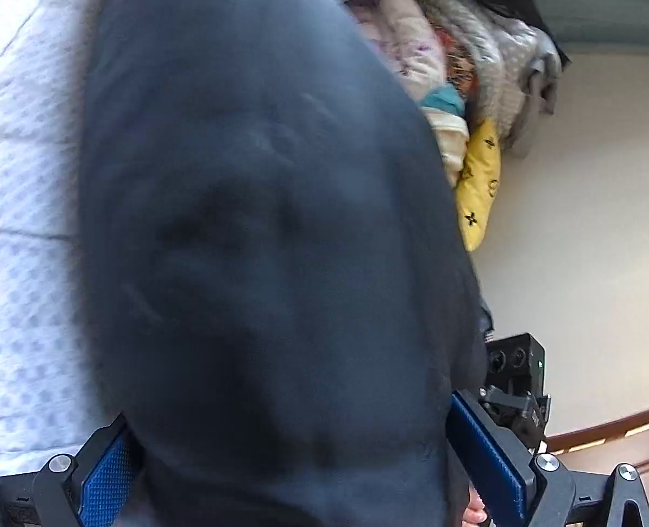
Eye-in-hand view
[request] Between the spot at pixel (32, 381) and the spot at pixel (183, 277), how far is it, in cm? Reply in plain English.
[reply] roughly 6.5 cm
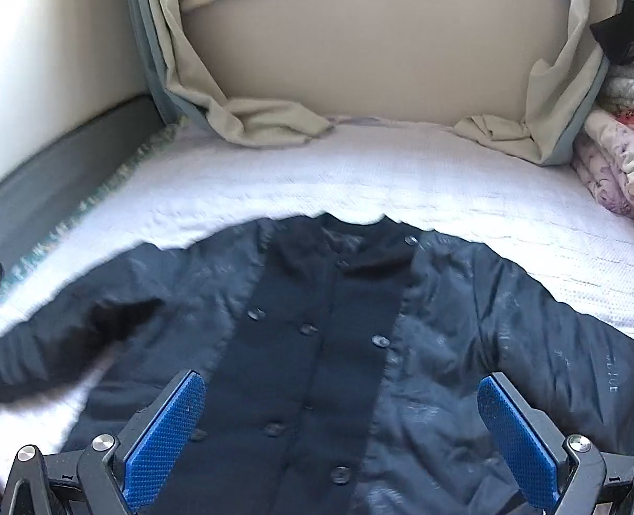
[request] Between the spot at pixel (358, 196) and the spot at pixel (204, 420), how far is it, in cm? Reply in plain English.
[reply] roughly 45.7 cm
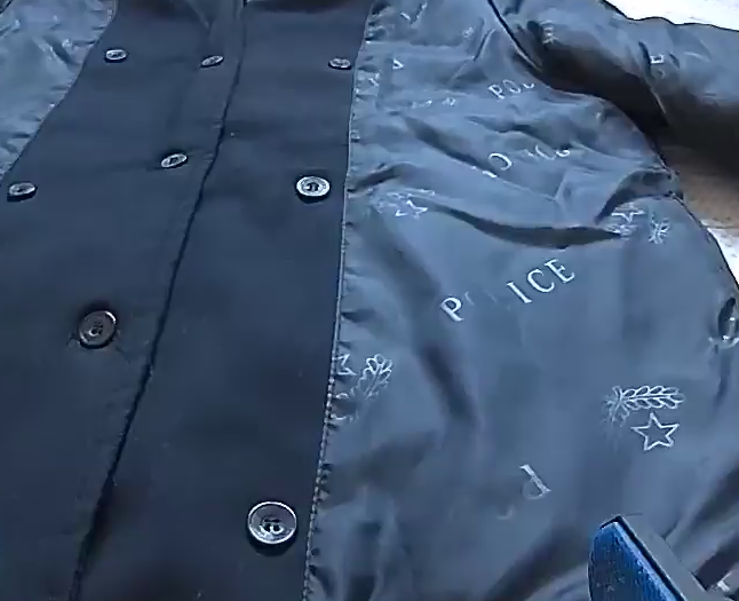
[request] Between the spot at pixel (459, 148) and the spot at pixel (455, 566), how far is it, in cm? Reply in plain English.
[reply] roughly 20.0 cm
